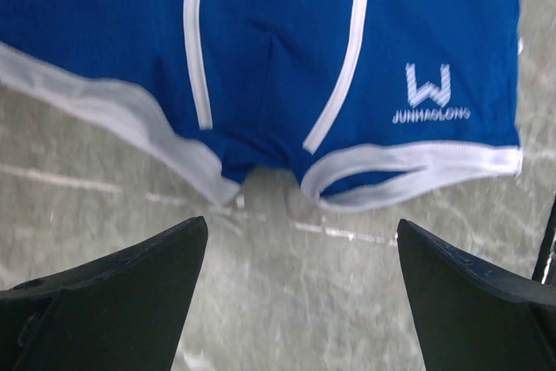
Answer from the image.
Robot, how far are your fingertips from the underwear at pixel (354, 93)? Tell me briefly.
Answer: 12.1 cm, roughly.
